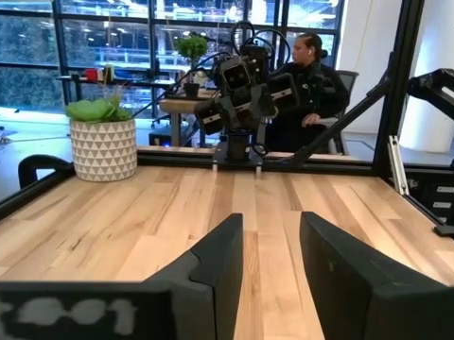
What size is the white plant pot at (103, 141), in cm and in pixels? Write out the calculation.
True size ~ 12.4 cm
Opposite edges: (103, 123), (103, 181)
Size in the image = 181 - 123 = 58 px
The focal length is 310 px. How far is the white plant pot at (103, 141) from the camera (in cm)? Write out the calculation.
Distance = focal length * true size / size in the image = 310 * 12.4 / 58 = 66.3 cm
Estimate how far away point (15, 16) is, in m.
3.76
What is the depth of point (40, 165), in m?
0.65
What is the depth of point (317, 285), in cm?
8.9
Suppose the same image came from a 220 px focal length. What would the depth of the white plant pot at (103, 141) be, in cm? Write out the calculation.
Distance = focal length * true size / size in the image = 220 * 12.4 / 58 = 47.0 cm
